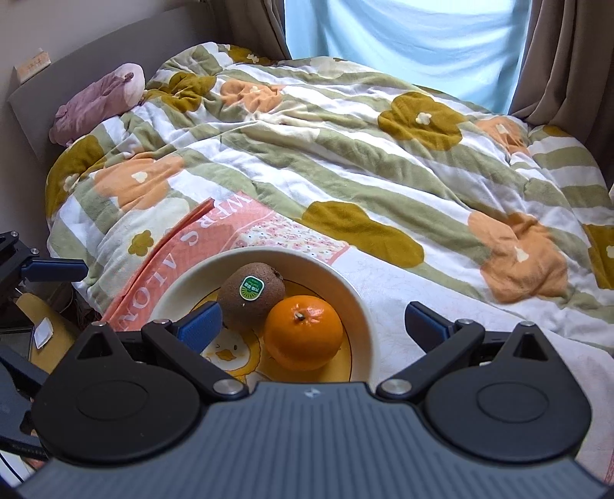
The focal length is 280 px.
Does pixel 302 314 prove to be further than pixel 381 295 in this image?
No

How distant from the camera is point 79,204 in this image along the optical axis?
0.57 m

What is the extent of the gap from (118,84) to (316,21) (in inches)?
39.20

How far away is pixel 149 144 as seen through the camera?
0.76 m

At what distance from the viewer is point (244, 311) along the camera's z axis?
0.23 meters

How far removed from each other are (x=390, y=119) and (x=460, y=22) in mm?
720

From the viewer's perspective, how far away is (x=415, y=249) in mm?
515

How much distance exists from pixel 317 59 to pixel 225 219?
1065 mm

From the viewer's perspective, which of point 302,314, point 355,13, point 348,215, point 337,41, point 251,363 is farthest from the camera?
point 337,41

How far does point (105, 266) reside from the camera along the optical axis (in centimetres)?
55.5

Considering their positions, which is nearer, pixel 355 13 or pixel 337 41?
pixel 355 13

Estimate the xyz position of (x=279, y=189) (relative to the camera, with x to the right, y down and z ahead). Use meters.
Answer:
(-0.071, -0.109, 0.657)

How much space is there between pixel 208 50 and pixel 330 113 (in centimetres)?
70.5

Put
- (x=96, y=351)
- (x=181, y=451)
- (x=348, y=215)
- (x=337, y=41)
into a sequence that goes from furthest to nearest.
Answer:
(x=337, y=41) > (x=348, y=215) > (x=96, y=351) > (x=181, y=451)

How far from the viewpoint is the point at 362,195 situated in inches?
24.52

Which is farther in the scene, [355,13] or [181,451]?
[355,13]

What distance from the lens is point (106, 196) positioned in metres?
0.60

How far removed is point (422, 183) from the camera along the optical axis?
63.3 cm

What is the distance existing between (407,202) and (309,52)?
1173 mm

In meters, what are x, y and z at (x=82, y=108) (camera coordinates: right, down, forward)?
(-0.789, -0.444, 0.680)

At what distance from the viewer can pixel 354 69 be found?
37.88 inches

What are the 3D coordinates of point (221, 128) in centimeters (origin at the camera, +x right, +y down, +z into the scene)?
(-28.4, -34.4, 84.1)

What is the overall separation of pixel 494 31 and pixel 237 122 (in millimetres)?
1150
